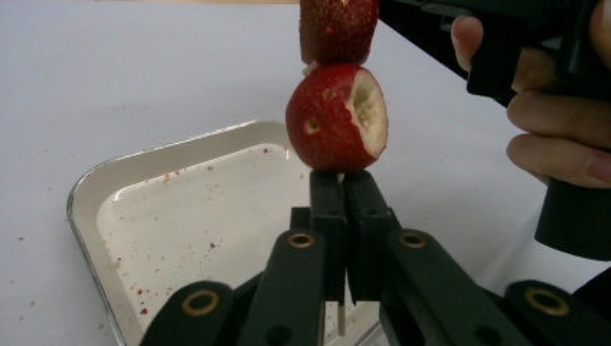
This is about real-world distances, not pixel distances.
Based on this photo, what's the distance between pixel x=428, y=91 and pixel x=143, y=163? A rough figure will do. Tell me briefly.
It comes to 13 inches.
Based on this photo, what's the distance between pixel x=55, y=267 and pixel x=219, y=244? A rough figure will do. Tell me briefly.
It comes to 3 inches.
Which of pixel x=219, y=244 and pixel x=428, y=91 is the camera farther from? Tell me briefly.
That would be pixel x=428, y=91.
